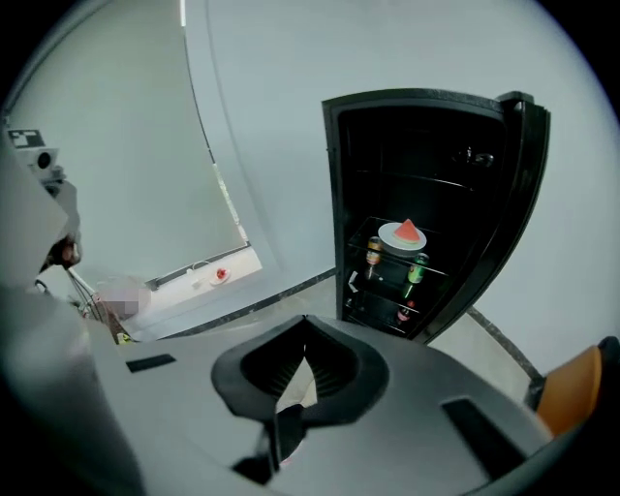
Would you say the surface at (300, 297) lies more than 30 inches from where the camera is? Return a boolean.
True
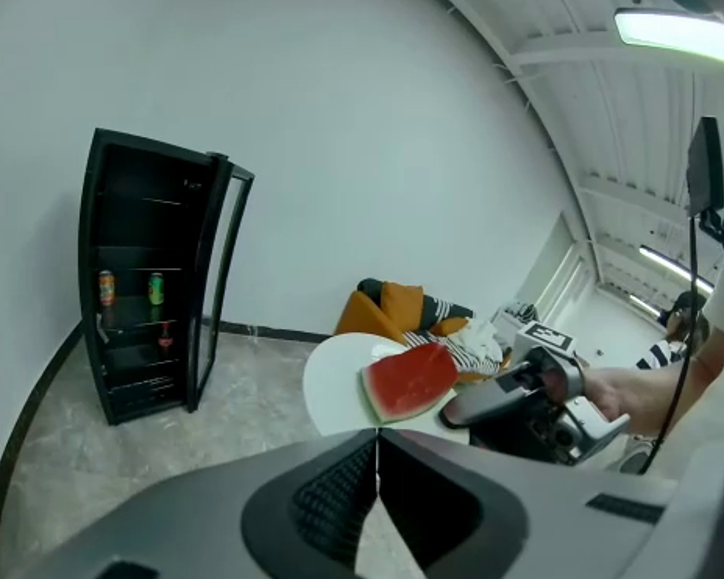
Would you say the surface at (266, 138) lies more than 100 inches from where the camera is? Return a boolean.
False
